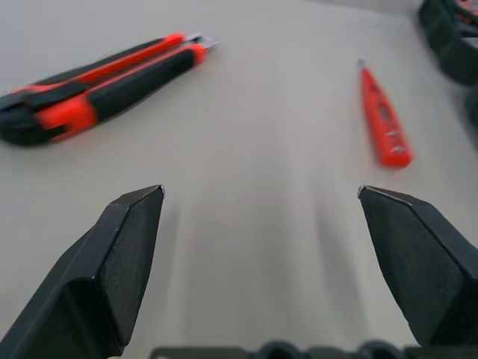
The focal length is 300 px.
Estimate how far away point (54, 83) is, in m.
0.157
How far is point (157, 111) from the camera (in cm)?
17.0
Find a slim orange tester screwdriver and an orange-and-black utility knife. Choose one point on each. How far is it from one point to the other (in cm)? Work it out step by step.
Slim orange tester screwdriver: pixel (382, 123), depth: about 17.7 cm
Orange-and-black utility knife: pixel (98, 90), depth: about 15.8 cm
Offset in the image plane: about 16.3 cm
Depth offset = 17.7 - 15.8 = 1.9 cm
Straight-line distance = sqrt(offset in the image plane^2 + depth offset^2) = sqrt(16.3^2 + 1.9^2) = 16.4 cm
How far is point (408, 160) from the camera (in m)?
0.164
